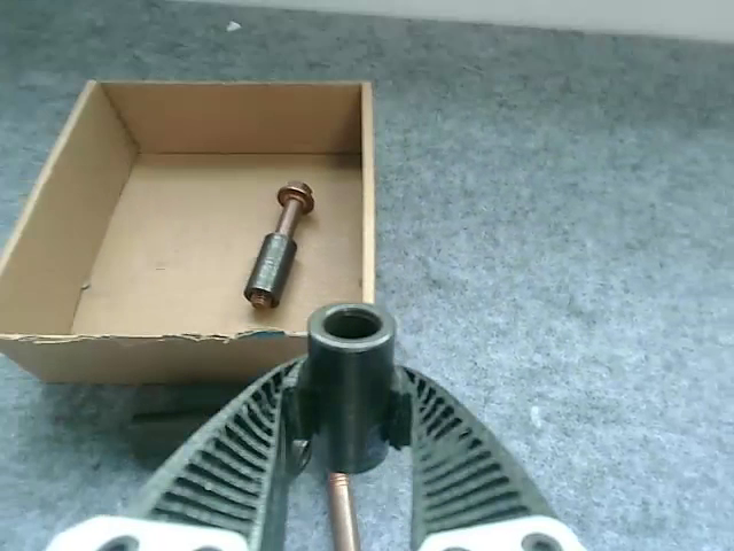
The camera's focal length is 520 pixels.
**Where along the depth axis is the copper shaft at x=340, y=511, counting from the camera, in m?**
Approximately 0.201 m.

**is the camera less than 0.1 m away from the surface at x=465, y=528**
yes

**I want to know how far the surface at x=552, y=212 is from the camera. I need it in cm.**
Depth: 29.3 cm.

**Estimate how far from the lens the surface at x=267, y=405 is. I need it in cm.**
Looks like 10.3 cm.

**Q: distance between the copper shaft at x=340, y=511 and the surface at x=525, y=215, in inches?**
Estimated: 7.2 in.

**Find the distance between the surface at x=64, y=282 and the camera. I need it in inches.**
I'd say 9.7 in.

